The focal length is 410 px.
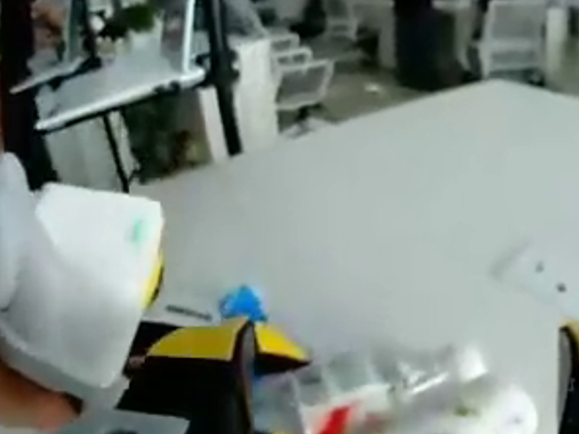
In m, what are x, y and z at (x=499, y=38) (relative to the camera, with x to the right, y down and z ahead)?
(1.346, -1.164, 2.266)

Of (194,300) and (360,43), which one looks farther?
(360,43)

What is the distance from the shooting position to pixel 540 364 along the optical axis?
24.5 cm

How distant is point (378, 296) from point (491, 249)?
4.95 inches

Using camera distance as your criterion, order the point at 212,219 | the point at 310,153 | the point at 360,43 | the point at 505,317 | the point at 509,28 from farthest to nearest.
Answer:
1. the point at 360,43
2. the point at 509,28
3. the point at 310,153
4. the point at 212,219
5. the point at 505,317

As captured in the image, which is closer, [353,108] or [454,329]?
[454,329]

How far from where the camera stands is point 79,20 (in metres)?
1.24

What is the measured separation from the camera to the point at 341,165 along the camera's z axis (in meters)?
0.58

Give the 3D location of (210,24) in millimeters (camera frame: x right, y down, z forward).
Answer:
(-155, -327, 670)

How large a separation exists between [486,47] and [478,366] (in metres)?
2.64

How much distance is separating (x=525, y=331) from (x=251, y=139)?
1.90 metres

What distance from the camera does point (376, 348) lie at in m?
0.30

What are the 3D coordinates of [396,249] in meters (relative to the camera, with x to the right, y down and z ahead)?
(0.104, 0.033, 0.400)

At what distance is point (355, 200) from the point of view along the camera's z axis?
0.49 metres

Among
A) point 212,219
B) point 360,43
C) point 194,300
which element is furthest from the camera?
point 360,43

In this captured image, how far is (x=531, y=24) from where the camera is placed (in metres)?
2.26

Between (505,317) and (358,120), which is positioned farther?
(358,120)

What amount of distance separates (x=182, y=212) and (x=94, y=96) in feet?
0.73

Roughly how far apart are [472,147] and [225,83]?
17.48 inches

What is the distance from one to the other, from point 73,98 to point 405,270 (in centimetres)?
53.8

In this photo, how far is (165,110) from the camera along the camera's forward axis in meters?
2.42

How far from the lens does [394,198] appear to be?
484mm

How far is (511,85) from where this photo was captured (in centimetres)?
83.0
